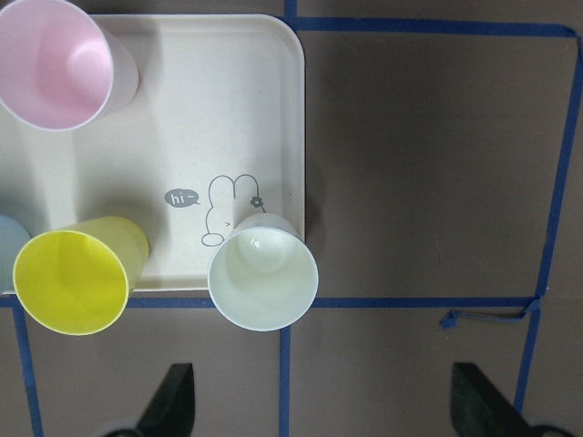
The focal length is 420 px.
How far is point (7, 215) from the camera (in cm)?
35.4
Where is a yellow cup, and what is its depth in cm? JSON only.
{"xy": [76, 273], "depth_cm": 33.5}
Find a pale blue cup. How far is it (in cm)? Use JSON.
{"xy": [15, 236], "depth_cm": 34.1}
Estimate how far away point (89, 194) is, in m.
0.354
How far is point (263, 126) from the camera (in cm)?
34.6
